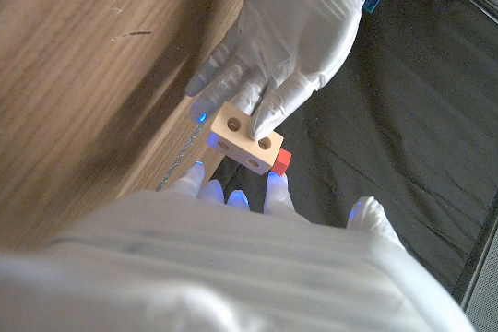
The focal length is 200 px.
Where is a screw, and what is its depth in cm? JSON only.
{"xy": [279, 163], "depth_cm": 17.7}
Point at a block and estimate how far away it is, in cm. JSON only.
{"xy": [248, 140], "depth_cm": 17.8}
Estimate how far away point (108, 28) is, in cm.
14.7
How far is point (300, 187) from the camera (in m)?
0.630
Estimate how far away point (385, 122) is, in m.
0.679
